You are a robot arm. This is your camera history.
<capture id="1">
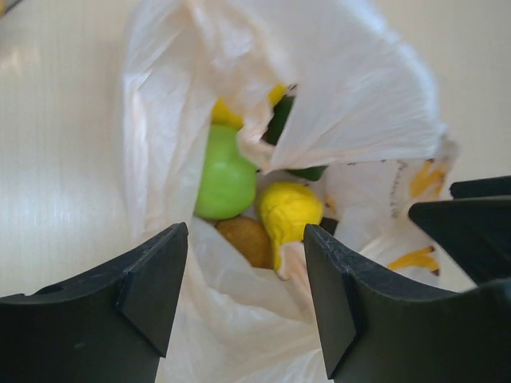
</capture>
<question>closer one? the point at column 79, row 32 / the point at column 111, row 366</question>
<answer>the point at column 111, row 366</answer>
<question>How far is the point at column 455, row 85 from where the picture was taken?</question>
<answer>494 mm</answer>
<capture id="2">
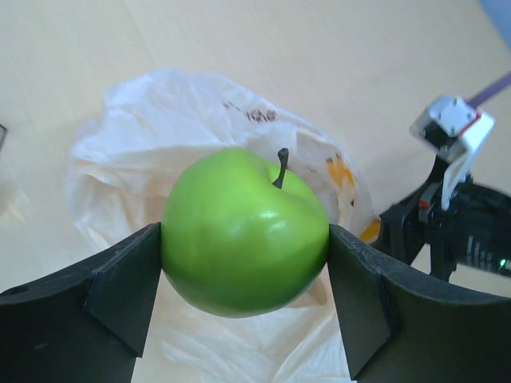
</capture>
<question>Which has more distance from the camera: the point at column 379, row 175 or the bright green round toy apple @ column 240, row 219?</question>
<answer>the point at column 379, row 175</answer>
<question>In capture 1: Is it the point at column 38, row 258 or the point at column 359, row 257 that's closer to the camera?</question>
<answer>the point at column 359, row 257</answer>
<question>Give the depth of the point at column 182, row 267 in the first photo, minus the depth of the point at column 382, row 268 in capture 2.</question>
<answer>54 mm</answer>
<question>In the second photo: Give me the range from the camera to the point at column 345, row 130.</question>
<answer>448 mm</answer>
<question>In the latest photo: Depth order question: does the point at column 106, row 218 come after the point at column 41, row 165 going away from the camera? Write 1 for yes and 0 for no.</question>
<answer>0</answer>
